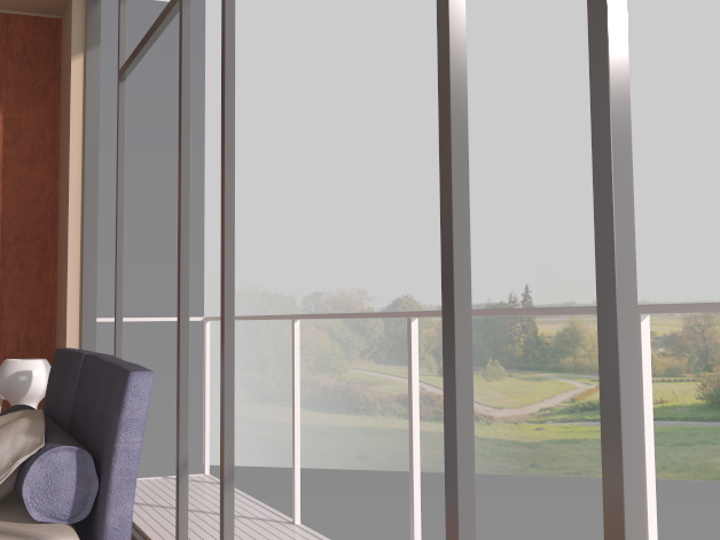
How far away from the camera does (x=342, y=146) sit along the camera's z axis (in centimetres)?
2377

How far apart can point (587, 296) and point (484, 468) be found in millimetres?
4391

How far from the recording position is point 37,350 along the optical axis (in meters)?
6.80

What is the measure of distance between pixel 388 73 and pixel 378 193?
2.80 meters

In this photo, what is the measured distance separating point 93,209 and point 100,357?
3541mm

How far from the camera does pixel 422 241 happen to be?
23.1 metres

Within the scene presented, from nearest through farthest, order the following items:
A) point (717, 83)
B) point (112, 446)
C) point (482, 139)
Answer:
1. point (112, 446)
2. point (717, 83)
3. point (482, 139)

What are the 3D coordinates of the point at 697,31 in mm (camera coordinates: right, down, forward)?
(7244, -5115, 21526)

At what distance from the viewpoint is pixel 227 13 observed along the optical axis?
346 cm

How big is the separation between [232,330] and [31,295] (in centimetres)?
381

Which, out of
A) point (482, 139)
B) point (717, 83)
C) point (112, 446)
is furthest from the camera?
point (482, 139)

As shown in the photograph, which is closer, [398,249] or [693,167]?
[693,167]

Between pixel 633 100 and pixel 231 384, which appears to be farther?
pixel 633 100

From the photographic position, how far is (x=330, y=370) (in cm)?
2361

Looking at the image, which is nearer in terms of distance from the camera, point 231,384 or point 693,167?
point 231,384

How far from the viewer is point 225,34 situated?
3457 mm

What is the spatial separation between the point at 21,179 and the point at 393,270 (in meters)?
16.8

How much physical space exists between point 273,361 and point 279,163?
4.70 meters

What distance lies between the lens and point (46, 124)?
22.6ft

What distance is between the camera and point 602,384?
1472 mm

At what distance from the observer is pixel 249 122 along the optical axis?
24.5 metres

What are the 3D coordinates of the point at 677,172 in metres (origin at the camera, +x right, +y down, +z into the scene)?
(6.76, -2.08, 21.52)

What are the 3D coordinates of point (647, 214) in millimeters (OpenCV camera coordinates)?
(6151, -1181, 21675)
